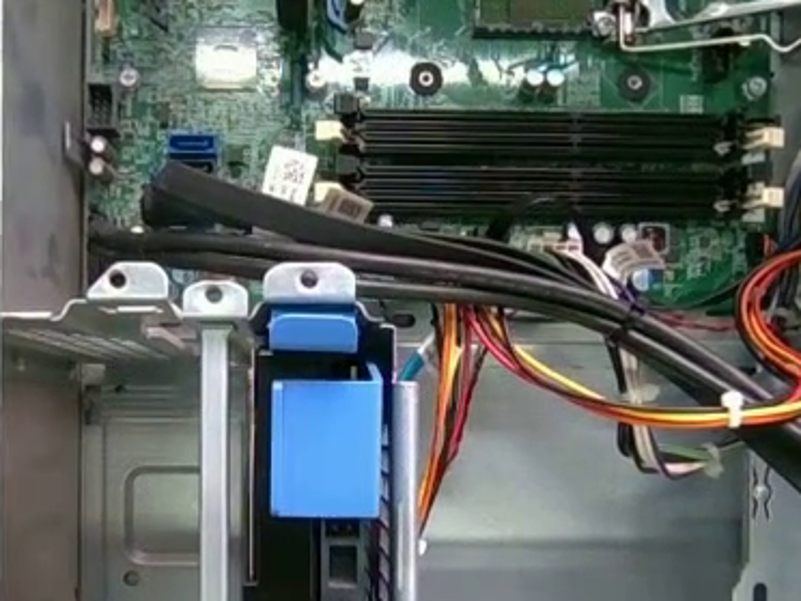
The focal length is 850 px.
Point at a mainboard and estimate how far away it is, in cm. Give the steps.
Location: (481, 20)
Endpoints: (88, 84), (769, 101)
Span in the image = √((769 - 88)² + (101 - 84)²) = 681 px
Actual span ≈ 24.2 cm
Depth = focal length × actual span / span in the image = 850 × 24.2 / 681 = 30.2 cm
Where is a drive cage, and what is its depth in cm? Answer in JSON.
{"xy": [218, 537], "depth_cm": 16.6}
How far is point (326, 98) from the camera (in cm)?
30.1
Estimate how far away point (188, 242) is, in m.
0.24
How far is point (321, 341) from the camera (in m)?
0.16
